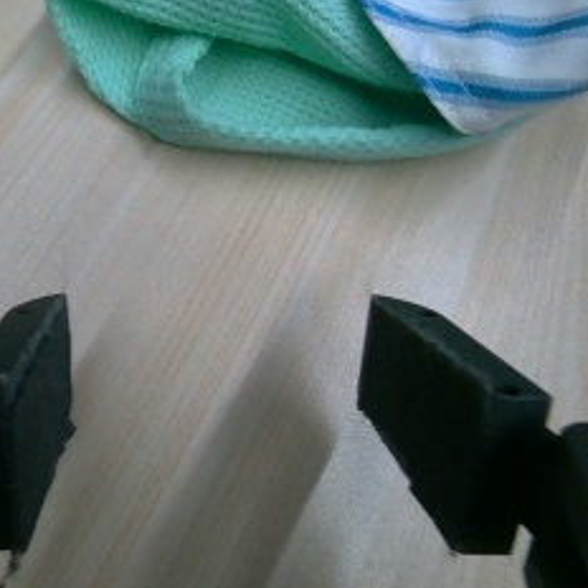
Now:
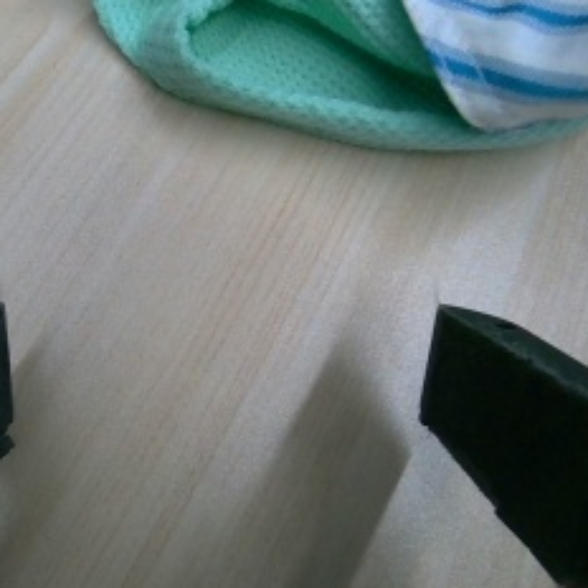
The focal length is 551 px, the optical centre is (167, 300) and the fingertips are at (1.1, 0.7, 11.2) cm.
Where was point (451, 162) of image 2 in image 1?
[412, 166]
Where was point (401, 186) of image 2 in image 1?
[362, 195]
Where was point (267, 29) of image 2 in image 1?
[245, 66]
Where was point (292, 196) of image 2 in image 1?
[255, 214]
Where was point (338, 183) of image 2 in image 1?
[300, 199]
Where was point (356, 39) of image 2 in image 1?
[336, 67]
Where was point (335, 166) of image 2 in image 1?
[298, 182]
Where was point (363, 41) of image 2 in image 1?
[344, 69]
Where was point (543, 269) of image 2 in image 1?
[488, 283]
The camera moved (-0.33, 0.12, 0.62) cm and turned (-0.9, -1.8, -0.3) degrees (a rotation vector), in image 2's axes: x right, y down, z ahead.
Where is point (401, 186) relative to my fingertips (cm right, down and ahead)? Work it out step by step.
Match in image 1: (362, 195)
Lens distortion: too large to triangulate
Depth by eye ~ 12.5 cm
Right of the camera = (x - centre x) * depth / focal length = (401 - 167) * 12.5 / 551 = 5.3 cm
Down from the camera = (y - centre y) * depth / focal length = (186 - 300) * 12.5 / 551 = -2.6 cm
Offset = (right, down, depth) - fingertips = (5.3, -2.6, 12.5) - (1.1, 0.7, 11.2) = (4.2, -3.3, 1.3) cm
Between the fingers? no
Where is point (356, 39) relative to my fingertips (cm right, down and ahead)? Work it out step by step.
Match in image 1: (336, 67)
Lens distortion: small
Without the rotation = (336, 67) rotated by (0.9, 1.8, 0.3) degrees = (358, 55)
Parallax in y = 55 - 39 = 16 px
Pixels from centre = 55 - 300 = -245 px
Depth = (focal length * move down - pixels from centre * move ahead) / parallax = (551 * 0.12 - (-245) * 0.62) / 16 = (66.12 - (-151.9)) / 16 = 218.02 / 16 = 13.6 cm
Right of the camera = (x - centre x) * depth / focal length = (356 - 167) * 13.6 / 551 = 4.7 cm
Down from the camera = (y - centre y) * depth / focal length = (39 - 300) * 13.6 / 551 = -6.4 cm
Offset = (right, down, depth) - fingertips = (4.7, -6.4, 13.6) - (1.1, 0.7, 11.2) = (3.6, -7.1, 2.4) cm
Between the fingers? no
